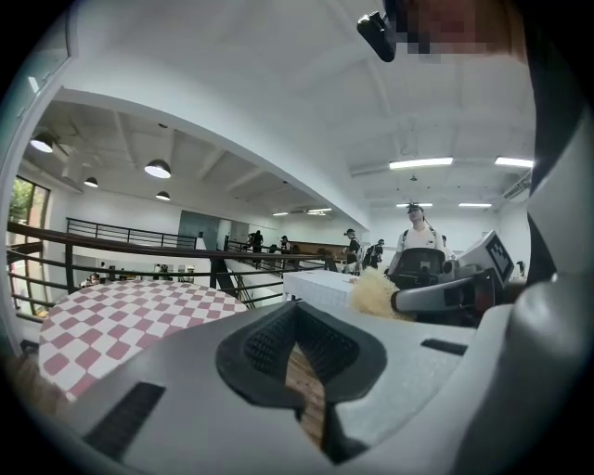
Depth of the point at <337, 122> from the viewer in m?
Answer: 2.33 metres
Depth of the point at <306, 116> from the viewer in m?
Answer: 2.19 metres
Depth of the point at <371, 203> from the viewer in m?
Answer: 5.33 metres
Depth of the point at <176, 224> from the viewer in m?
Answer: 4.79 metres
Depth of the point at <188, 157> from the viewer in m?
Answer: 3.44 metres
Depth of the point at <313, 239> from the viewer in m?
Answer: 6.77 metres
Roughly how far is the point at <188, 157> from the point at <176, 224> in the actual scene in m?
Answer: 2.88 metres
